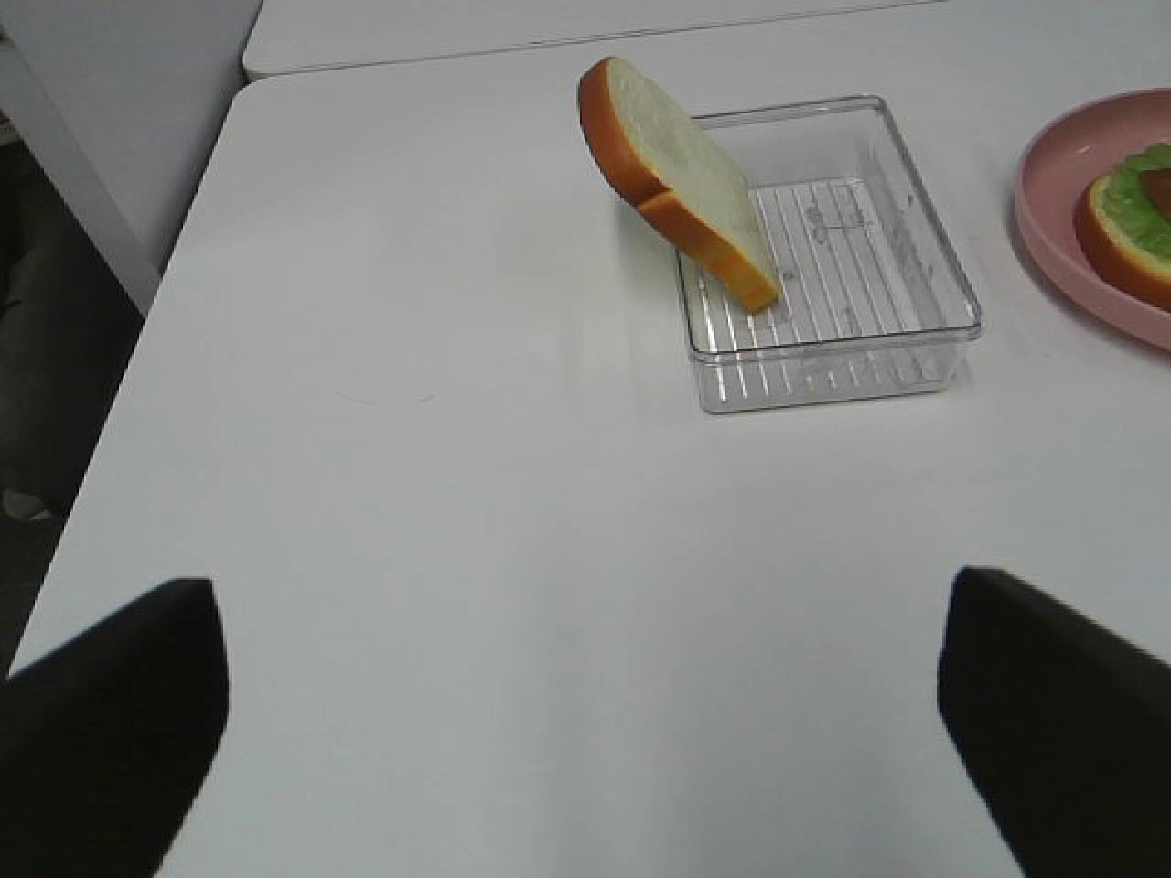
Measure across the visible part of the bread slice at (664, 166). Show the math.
Actual span ≈ 14.5 cm
Opposite edges: (580, 82), (778, 280)
Span in pixels = √((778 - 580)² + (280 - 82)²) = 280 px
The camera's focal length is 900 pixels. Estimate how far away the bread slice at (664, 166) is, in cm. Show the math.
Depth = focal length × actual span / span in pixels = 900 × 14.5 / 280 = 46.6 cm
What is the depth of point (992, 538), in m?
0.390
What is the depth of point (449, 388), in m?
0.475
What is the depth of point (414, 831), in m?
0.336
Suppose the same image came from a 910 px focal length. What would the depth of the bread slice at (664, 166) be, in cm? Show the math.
Depth = focal length × actual span / span in pixels = 910 × 14.5 / 280 = 47.1 cm
